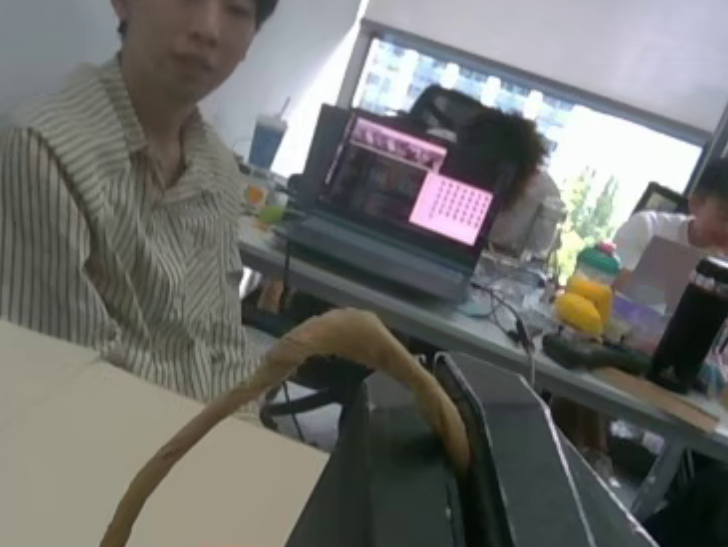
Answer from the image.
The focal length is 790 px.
<question>What is the depth value of pixel (459, 506), in cm? Roughly is fine. Digits only.</question>
<answer>7</answer>
<question>What is the Euclidean distance between pixel (459, 506) and pixel (709, 412), in cm? Roughly is fine. Digits only.</question>
<answer>116</answer>
<question>For the log: distance between pixel (485, 312) and pixel (226, 312), in cm? Roughly is fine. Digits only.</question>
<answer>43</answer>
<question>Measure the straight-line distance from pixel (170, 154) to pixel (84, 138). I need it in cm. Roughly is fine. Digits only.</question>
<answer>15</answer>
<question>Estimate how far from the lens pixel (485, 312) is. I need it in cm. Roughly is fine. Digits only.</question>
<answer>130</answer>
<question>Looking at this photo, would you say pixel (226, 312) is nearer to the camera than pixel (383, 168)? (Y/N)</question>
<answer>Y</answer>
<question>Guess how far pixel (709, 412) is from the lens. I need it in cm. Roughly is fine. Digits only.</question>
<answer>111</answer>
